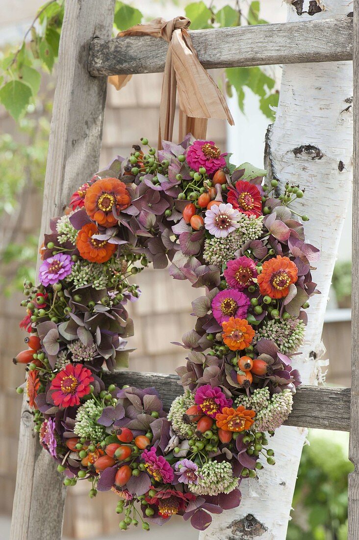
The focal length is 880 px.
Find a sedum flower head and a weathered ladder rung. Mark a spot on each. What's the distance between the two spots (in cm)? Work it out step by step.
Sedum flower head: at (232, 240), depth: about 90.3 cm
Weathered ladder rung: at (230, 47), depth: about 94.7 cm
Difference across the image: about 20.8 cm
Depth difference = 94.7 - 90.3 = 4.4 cm
Total distance = sqrt(difference across the image^2 + depth difference^2) = sqrt(20.8^2 + 4.4^2) = 21.3 cm
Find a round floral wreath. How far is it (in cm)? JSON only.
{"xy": [219, 348], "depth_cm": 89.2}
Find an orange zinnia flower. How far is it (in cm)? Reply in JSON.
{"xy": [106, 200], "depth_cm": 95.2}
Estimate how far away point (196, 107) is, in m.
0.959
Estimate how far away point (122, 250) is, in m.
0.989
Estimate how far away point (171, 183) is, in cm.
93.1
